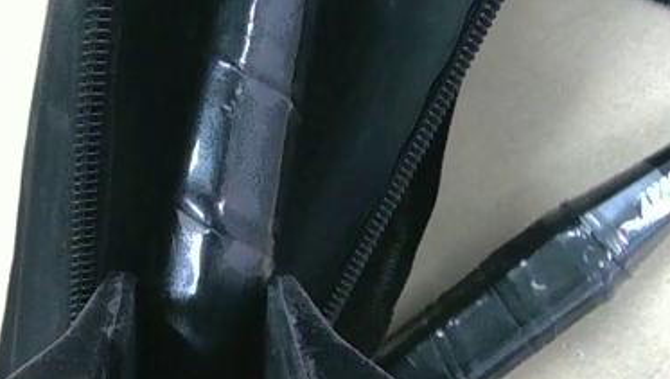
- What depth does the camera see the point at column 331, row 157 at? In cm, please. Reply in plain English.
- The depth of the point at column 331, row 157 is 16.3 cm.
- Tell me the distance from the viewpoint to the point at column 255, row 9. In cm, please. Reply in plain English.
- The distance from the camera to the point at column 255, row 9 is 13.4 cm.
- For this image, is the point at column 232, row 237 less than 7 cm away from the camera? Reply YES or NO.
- NO
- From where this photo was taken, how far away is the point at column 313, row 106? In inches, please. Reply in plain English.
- The point at column 313, row 106 appears at a camera distance of 6.3 in.
